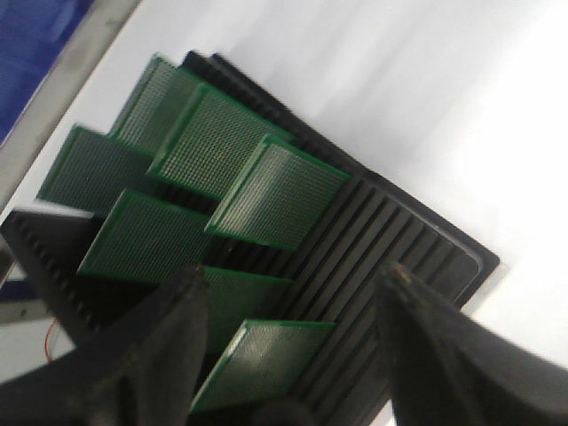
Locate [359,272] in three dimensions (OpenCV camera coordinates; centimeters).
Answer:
(4.5, 4.6, 26.4)

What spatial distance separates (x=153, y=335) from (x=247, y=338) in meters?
0.148

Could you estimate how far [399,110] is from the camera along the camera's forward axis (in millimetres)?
299

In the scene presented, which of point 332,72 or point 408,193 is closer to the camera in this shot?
point 408,193

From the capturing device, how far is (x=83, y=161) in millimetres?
285

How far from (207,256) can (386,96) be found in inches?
6.60

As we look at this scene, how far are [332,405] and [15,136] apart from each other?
0.339m

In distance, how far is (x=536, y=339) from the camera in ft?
0.833

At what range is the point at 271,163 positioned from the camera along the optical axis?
0.230 m

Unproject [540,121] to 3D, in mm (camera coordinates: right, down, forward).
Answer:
(155, -45, 267)

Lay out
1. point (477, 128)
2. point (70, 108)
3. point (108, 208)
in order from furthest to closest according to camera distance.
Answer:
point (70, 108)
point (108, 208)
point (477, 128)

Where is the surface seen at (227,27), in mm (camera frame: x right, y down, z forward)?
(-47, -137, 360)

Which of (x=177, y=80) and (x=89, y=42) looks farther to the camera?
(x=89, y=42)

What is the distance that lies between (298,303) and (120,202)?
0.125m

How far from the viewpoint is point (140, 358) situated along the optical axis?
7.1cm

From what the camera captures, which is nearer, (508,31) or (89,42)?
(508,31)

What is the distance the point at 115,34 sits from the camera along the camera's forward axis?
1.296 ft

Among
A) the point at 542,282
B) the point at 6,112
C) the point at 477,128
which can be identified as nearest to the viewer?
the point at 542,282

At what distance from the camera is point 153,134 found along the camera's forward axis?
273 millimetres

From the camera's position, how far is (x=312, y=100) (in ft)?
1.060

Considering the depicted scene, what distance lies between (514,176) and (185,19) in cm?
28.6

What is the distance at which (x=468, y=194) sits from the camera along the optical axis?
27.7 centimetres

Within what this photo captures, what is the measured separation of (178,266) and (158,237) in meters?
0.030
